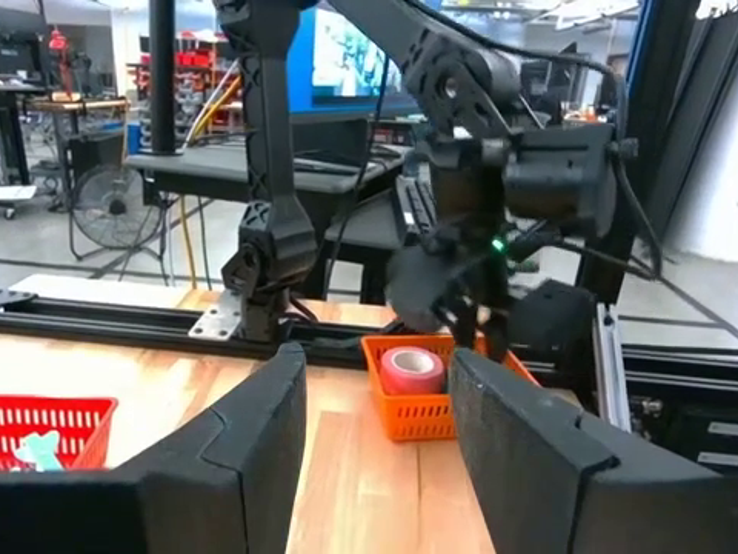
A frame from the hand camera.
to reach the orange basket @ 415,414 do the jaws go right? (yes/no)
yes
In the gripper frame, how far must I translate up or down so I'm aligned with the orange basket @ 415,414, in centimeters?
20.7 down
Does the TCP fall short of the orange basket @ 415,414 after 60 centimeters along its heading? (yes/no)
no
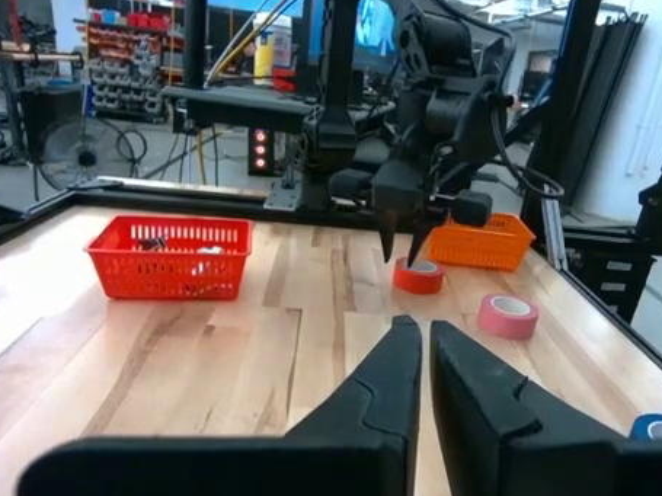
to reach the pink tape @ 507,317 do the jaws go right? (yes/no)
yes
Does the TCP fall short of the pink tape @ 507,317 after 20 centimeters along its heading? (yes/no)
yes
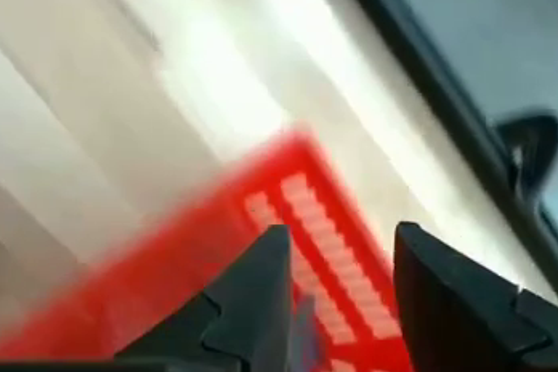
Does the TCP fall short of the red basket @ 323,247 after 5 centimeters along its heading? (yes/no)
yes
